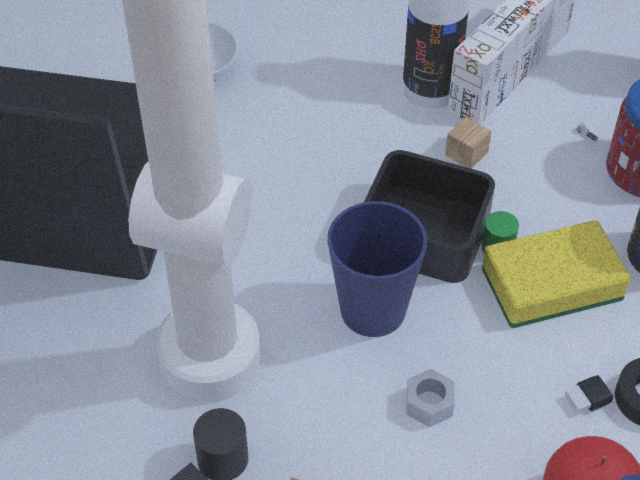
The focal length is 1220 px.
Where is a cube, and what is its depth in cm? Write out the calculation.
Pixel: (468, 143)
Edge pixels: (449, 132), (486, 153)
Size in the image = sqrt((486 - 449)**2 + (153 - 132)**2) = 43 px
Real size ~ 4.3 cm
Depth = focal length * real size / size in the image = 1220 * 4.3 / 43 = 122.0 cm
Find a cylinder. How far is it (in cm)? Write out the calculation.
Pixel: (499, 228)
Edge pixels: (484, 230), (516, 235)
Size in the image = sqrt((516 - 484)**2 + (235 - 230)**2) = 32 px
Real size ~ 2.9 cm
Depth = focal length * real size / size in the image = 1220 * 2.9 / 32 = 110.6 cm
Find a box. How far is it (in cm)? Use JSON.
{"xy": [504, 53], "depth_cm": 118.4}
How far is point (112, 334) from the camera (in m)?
1.068
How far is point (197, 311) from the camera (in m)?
0.954
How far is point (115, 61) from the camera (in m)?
1.287
